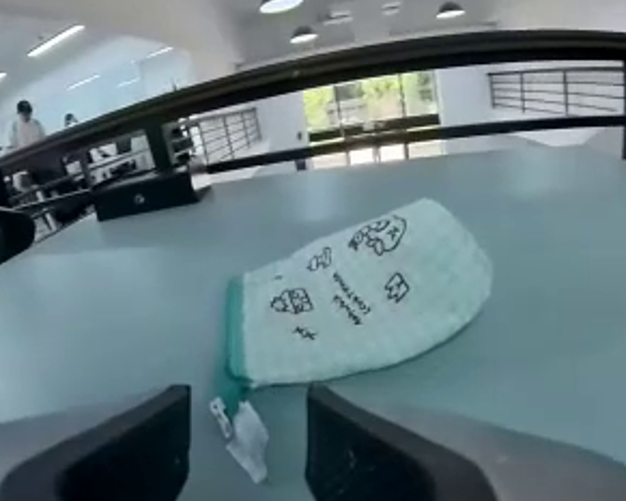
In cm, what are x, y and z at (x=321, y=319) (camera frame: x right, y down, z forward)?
(0.6, 4.6, 21.8)

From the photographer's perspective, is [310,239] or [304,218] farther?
[304,218]

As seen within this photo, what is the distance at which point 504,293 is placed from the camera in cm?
25.3

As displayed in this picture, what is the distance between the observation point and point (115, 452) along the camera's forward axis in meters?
0.062

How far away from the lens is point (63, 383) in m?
0.194

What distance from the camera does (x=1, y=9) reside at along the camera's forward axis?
141.1cm

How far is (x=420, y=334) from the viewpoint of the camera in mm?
188

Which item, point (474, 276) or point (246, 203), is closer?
point (474, 276)

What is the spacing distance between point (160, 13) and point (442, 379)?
16.451 ft

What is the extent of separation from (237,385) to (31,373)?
19.1 centimetres

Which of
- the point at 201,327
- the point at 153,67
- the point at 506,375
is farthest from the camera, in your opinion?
the point at 153,67

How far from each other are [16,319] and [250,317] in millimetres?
302

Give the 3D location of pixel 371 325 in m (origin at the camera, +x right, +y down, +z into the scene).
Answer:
(0.036, 0.046, 0.201)

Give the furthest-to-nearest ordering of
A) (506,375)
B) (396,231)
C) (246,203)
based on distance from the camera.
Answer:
1. (246,203)
2. (396,231)
3. (506,375)

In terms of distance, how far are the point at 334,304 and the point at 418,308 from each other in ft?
0.183

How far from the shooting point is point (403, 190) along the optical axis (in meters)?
0.529

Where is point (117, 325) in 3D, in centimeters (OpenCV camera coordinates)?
(-17.9, 7.4, 26.5)

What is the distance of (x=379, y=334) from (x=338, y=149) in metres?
0.726

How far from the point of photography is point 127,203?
24.45 inches

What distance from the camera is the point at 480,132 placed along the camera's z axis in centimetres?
80.7

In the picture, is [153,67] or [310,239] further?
[153,67]

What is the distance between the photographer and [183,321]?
0.268 metres

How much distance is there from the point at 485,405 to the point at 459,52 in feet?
2.656
